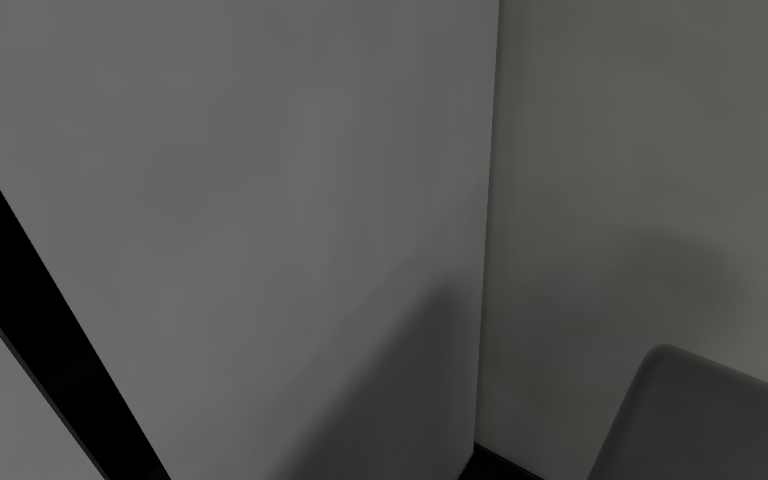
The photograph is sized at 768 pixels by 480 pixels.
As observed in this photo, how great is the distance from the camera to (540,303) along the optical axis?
1426mm

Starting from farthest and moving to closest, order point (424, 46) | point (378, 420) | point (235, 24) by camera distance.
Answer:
point (378, 420)
point (424, 46)
point (235, 24)

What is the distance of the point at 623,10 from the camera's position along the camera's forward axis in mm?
944

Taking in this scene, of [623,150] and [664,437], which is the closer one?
[664,437]

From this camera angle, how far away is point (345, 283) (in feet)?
2.88

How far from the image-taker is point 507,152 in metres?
1.23

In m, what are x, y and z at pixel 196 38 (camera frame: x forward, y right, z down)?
(0.523, -0.157, -0.169)

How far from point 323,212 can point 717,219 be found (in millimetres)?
700

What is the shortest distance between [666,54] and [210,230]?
737mm

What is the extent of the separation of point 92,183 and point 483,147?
0.78 m

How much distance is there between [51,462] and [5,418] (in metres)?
0.08

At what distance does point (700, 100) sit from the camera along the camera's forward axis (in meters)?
0.96

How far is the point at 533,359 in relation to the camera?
155.9 cm

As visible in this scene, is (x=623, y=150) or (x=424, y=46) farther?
(x=623, y=150)

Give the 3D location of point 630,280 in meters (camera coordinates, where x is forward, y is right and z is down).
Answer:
(1.239, 0.490, 0.080)

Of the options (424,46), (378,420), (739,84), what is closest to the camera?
(424,46)

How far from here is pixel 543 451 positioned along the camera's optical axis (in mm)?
1778

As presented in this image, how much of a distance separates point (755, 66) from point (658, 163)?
0.22m

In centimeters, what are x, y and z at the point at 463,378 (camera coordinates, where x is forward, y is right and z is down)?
(153.4, 19.6, 34.1)

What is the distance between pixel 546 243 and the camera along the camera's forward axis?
1.31 m

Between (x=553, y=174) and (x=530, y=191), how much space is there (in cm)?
7.0

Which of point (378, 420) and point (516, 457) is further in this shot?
point (516, 457)

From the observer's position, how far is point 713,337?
1.20 m
